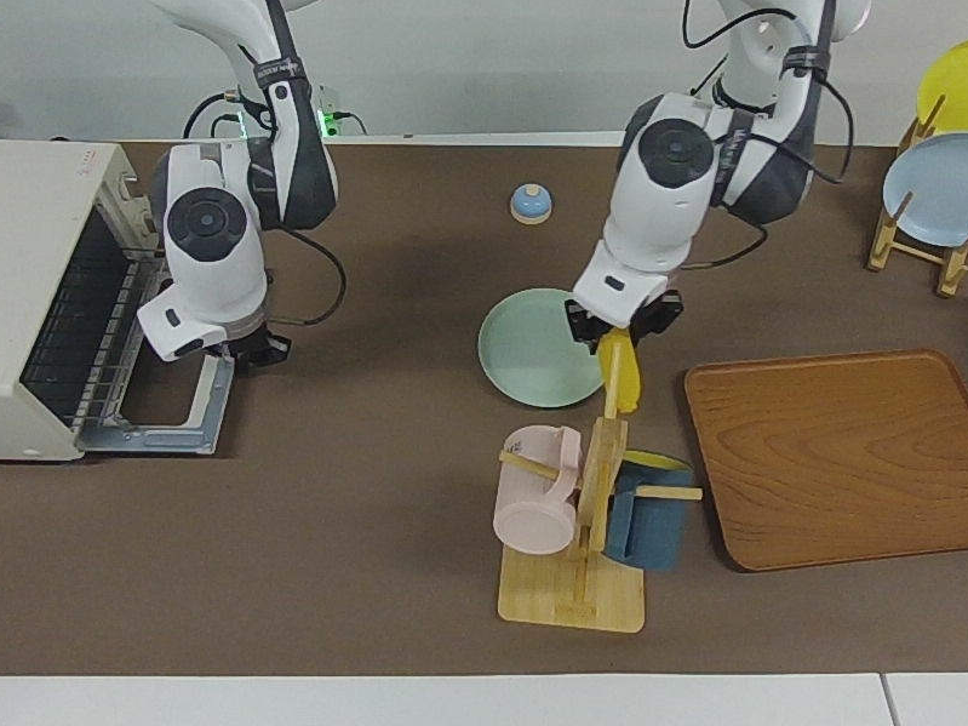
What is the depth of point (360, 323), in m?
1.043
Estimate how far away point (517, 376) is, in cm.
99.3
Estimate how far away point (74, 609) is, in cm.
81.7
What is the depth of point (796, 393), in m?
0.978
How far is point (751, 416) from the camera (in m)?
0.957
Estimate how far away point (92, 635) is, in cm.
80.3
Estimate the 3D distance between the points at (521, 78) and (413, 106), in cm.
29.1
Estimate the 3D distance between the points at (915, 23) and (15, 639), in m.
2.093
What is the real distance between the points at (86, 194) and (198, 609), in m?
0.502
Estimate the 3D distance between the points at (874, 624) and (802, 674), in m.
0.103
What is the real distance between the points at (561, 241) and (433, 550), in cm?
49.1
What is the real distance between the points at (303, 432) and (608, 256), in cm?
46.1
